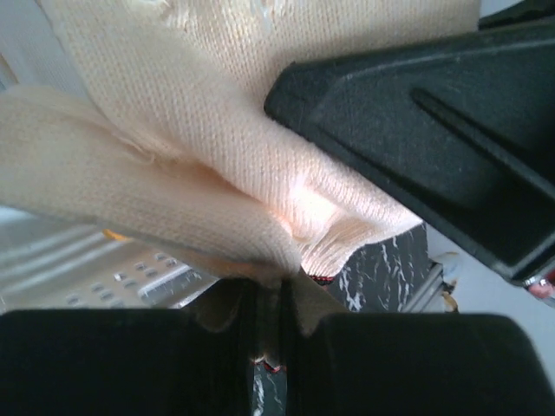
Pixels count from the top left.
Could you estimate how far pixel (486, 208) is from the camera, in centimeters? approximately 9.0 cm
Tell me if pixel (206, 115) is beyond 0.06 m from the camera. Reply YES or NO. YES
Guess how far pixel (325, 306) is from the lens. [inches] approximately 3.2 in
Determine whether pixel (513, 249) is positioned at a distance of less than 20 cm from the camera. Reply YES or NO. YES
